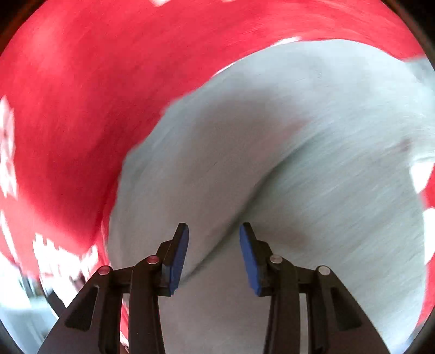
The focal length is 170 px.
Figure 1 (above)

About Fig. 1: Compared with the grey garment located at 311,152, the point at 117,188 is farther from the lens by 12 cm.
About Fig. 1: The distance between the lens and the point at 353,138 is 9 cm.
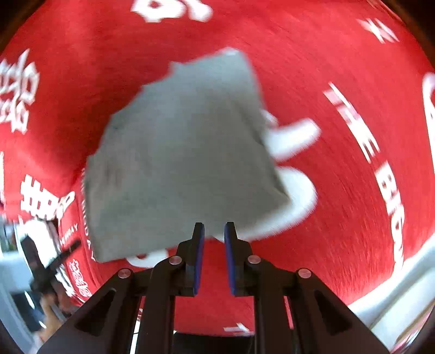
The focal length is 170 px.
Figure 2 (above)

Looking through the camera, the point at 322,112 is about 15 cm away.
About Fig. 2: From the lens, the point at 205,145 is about 22 cm away.
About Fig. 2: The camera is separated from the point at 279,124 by 17 cm.
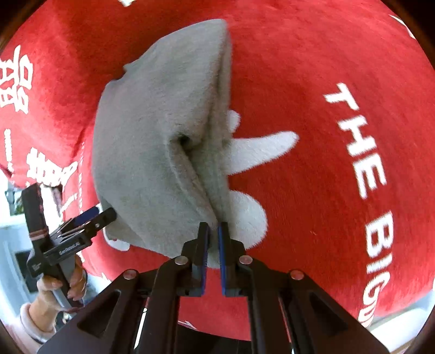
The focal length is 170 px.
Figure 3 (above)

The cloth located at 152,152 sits 15 cm from the camera.
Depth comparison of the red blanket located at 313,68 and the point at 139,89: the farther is the point at 139,89.
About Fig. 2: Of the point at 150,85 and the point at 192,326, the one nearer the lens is the point at 192,326.
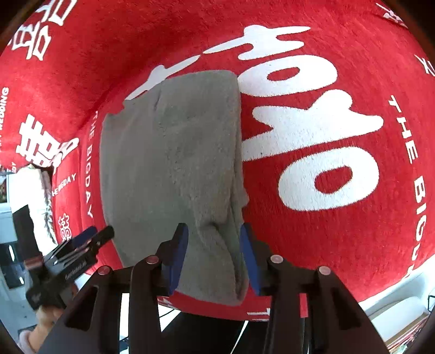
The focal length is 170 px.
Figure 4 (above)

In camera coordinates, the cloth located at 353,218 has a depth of 13 cm.
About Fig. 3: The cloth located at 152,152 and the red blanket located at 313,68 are 18 cm apart.
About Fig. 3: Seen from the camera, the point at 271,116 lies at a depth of 14 cm.
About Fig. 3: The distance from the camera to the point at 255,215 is 15 cm.
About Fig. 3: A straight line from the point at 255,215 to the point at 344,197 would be 8 cm long.
